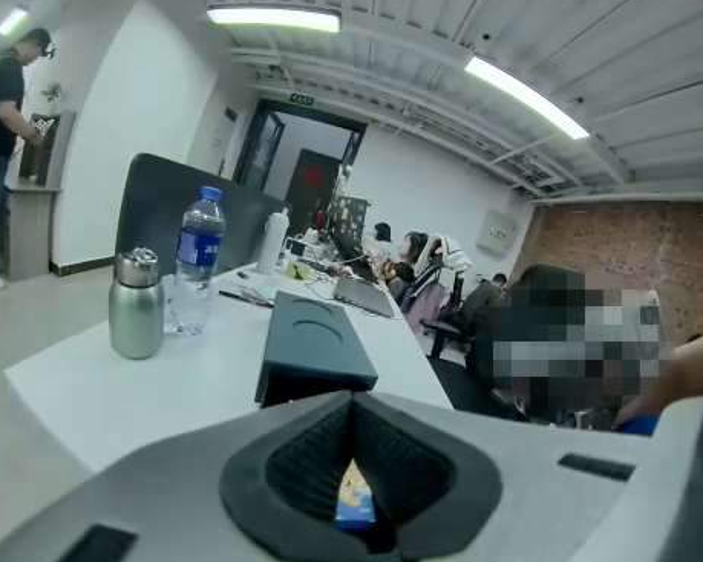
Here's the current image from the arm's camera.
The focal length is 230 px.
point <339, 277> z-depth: 101cm
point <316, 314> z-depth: 42cm
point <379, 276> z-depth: 133cm
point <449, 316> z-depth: 288cm
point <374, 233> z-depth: 284cm
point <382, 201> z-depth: 362cm
